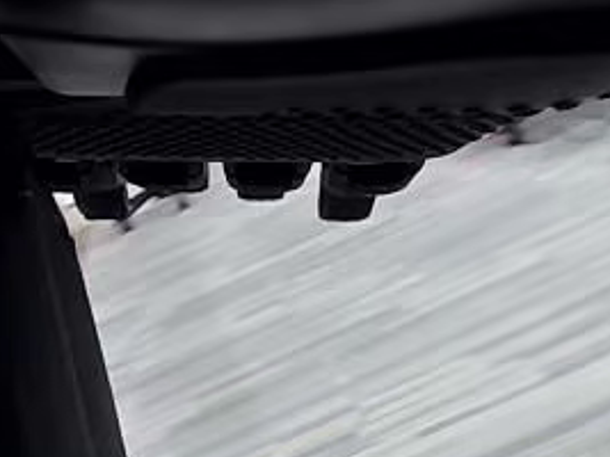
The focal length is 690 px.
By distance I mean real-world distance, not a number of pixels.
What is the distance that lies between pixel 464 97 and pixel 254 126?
0.80 inches

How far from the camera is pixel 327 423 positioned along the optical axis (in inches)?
49.00

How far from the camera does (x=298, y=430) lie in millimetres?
1246

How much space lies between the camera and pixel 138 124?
7.0 cm

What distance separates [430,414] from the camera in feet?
3.917

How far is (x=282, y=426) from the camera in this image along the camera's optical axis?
1.271m

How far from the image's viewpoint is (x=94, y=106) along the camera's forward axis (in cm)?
6.5

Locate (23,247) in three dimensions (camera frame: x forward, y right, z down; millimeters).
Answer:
(64, -27, 2)

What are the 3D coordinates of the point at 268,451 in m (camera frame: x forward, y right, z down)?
(1.217, -0.061, 0.400)

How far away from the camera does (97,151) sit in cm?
7.7

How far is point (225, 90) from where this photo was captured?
0.064 m

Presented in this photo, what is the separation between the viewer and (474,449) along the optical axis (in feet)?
3.614

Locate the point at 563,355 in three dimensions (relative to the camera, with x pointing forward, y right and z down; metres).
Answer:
(1.253, 0.423, 0.219)

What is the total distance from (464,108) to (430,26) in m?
0.014

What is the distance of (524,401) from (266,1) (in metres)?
1.206
